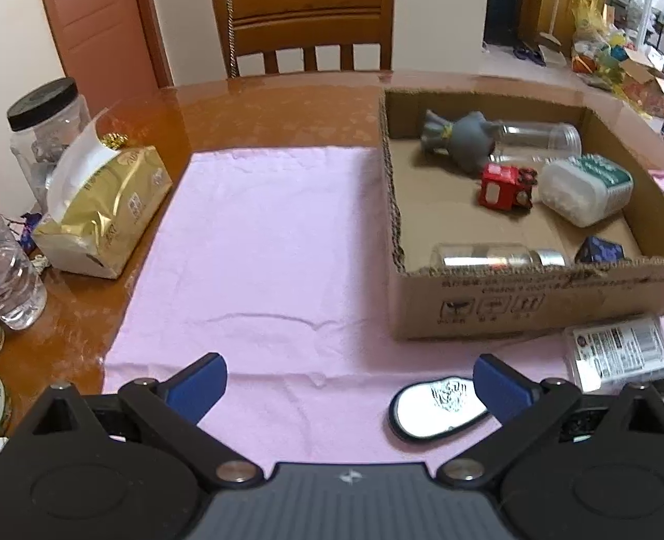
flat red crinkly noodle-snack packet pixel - flat red crinkly noodle-snack packet not found
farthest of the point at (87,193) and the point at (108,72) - the point at (108,72)
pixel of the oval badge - (435,410)
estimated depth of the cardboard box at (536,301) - 8.8 inches
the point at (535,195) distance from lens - 13.1 inches
